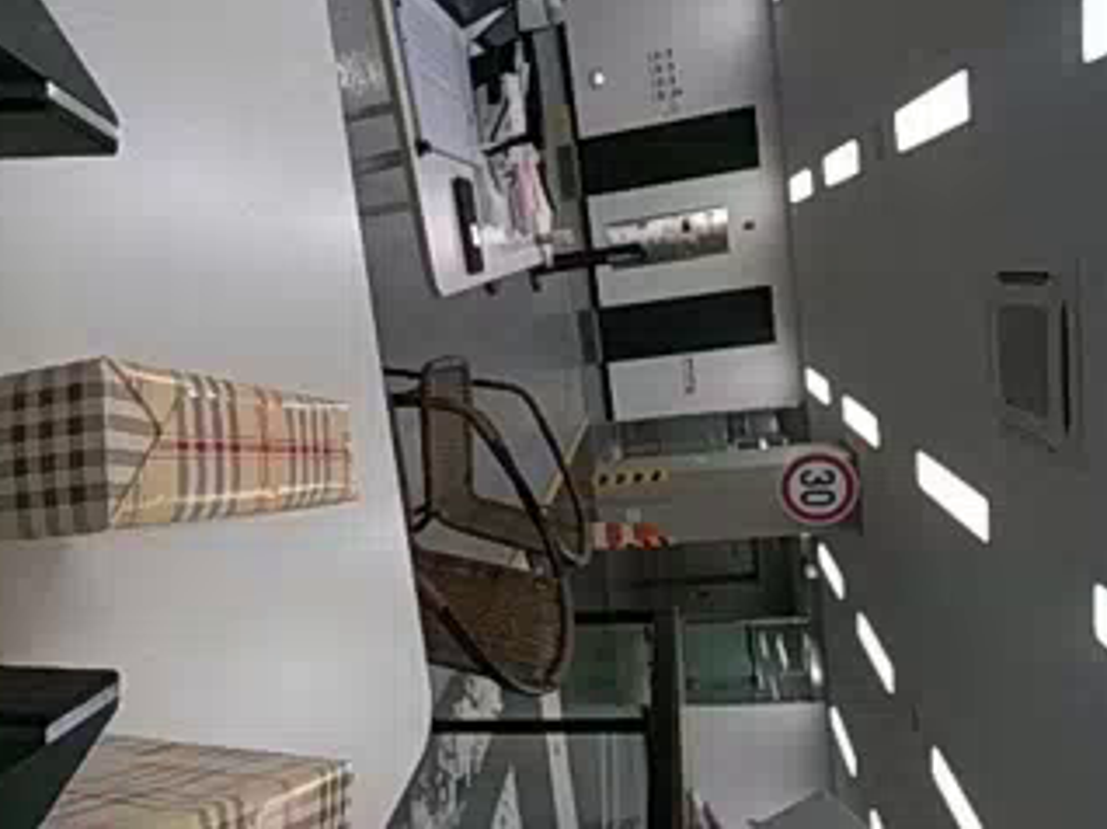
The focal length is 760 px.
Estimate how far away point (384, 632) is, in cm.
50.5
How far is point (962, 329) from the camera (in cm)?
446.2
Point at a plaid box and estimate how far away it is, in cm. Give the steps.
Pixel: (12, 454)
Opposite edges: (82, 359), (102, 532)
Size in the image = sqrt((102 - 82)^2 + (532 - 359)^2) = 174 px
Real size: about 3.1 cm
Depth = focal length * real size / size in the image = 760 * 3.1 / 174 = 13.5 cm
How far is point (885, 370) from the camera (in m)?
6.043
